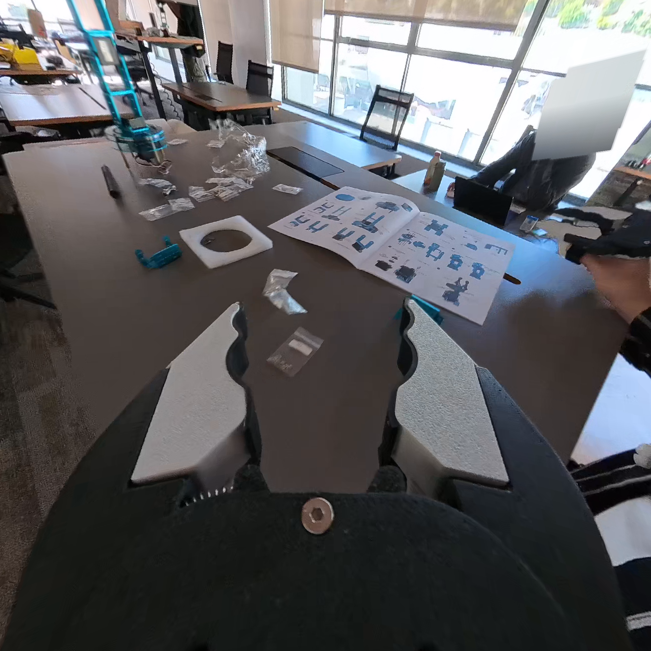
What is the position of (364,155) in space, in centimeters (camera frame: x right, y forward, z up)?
(30.2, 211.0, 131.3)

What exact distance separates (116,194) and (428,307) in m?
0.652

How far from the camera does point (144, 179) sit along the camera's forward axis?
2.067 ft

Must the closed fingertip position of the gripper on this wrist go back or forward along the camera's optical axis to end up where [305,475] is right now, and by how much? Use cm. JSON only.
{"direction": "forward", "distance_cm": 9.2}

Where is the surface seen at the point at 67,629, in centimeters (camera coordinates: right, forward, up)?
(-3.7, 3.9, -4.3)

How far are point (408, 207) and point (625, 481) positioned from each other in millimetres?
791

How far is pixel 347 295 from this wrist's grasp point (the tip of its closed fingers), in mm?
265

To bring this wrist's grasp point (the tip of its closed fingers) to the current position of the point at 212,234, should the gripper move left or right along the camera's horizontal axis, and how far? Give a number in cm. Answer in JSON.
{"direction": "left", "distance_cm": 20.6}

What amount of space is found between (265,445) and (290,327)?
0.152 metres

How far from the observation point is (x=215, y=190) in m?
0.620

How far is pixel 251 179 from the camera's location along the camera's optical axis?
67.1 centimetres

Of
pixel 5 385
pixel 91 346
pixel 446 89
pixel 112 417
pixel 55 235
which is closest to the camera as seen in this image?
pixel 112 417

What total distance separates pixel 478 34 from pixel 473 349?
3.857 meters

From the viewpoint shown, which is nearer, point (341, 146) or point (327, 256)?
point (327, 256)

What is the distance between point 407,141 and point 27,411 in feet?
14.443

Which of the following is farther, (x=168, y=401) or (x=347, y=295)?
(x=347, y=295)

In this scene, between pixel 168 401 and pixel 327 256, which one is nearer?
pixel 168 401

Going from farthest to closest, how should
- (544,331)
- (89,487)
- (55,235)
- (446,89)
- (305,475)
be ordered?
1. (446,89)
2. (55,235)
3. (544,331)
4. (305,475)
5. (89,487)

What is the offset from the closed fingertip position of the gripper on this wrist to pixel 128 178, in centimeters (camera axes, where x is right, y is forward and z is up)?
(-45.6, 48.1, 32.8)

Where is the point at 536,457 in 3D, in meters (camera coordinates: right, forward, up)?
(0.049, 0.063, -0.030)

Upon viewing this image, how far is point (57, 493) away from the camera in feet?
3.603

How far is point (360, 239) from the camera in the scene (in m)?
0.504

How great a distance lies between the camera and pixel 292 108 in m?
4.618

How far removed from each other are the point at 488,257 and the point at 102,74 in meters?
0.847

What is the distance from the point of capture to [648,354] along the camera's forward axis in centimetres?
39.9

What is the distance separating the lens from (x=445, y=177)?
1955 mm

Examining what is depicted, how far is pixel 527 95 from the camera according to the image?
2.591 m
